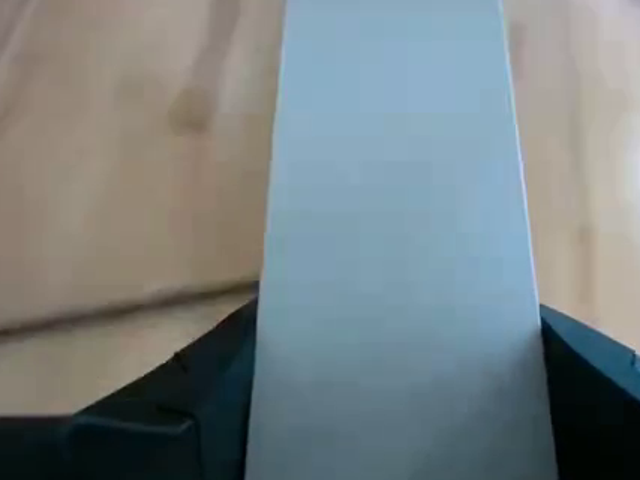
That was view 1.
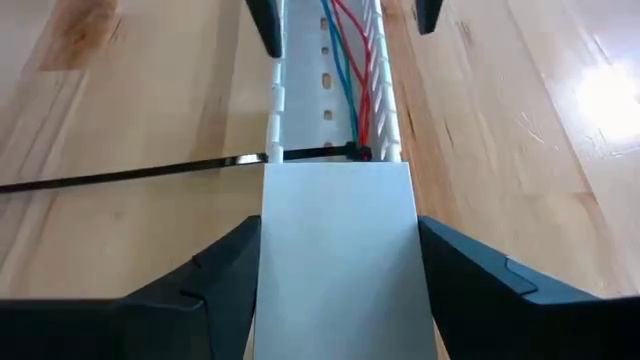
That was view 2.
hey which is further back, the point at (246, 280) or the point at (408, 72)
The point at (408, 72) is the more distant one.
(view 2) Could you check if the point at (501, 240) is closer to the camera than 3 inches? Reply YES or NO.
NO
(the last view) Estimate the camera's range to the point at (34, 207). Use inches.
Somewhere near 6.0 inches.
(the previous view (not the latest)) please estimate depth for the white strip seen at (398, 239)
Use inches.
The depth is 3.3 inches.
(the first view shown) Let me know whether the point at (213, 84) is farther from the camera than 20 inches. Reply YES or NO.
NO
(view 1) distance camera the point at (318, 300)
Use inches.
Approximately 3.2 inches.
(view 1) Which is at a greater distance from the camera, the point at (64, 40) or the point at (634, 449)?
The point at (64, 40).
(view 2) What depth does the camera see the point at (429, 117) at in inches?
The point at (429, 117) sits about 6.6 inches away.
